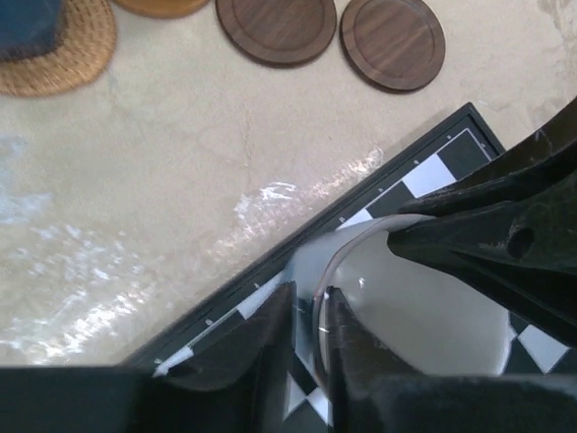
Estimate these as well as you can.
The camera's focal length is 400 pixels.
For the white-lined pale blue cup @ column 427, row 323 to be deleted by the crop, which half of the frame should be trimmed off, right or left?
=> Right
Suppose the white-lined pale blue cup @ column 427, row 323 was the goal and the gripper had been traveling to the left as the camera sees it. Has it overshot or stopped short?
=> Overshot
